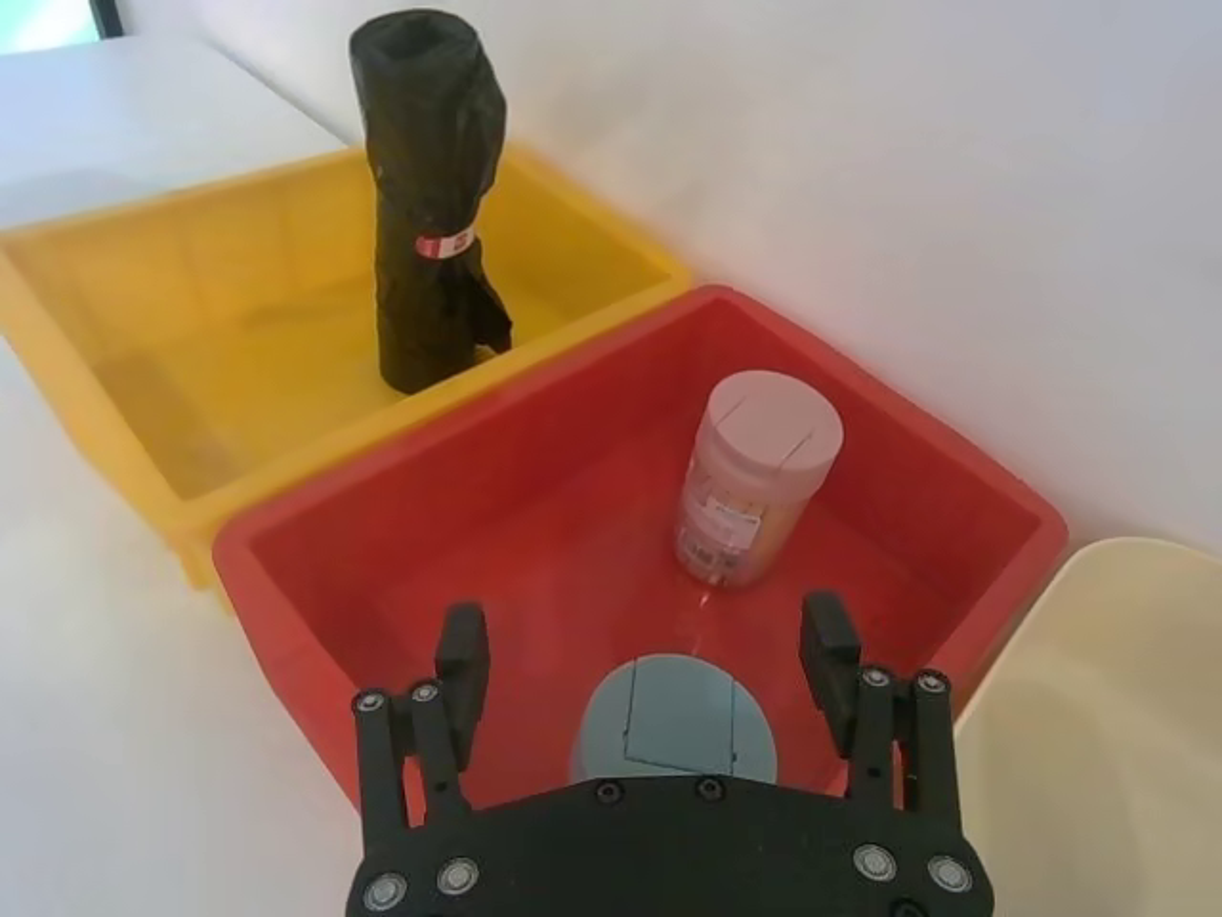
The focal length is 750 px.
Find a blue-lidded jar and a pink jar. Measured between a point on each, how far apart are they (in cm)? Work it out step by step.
Blue-lidded jar: at (674, 715), depth ≈ 18.6 cm
Pink jar: at (755, 480), depth ≈ 25.9 cm
Difference across the image ≈ 6.6 cm
Depth difference = 25.9 - 18.6 = 7.3 cm
Straight-line distance = sqrt(difference across the image^2 + depth difference^2) = sqrt(6.6^2 + 7.3^2) = 9.8 cm
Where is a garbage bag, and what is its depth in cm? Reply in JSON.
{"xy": [432, 193], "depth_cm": 27.6}
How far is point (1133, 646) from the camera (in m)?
0.289
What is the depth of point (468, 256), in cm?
31.1
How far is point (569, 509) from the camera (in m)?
0.327
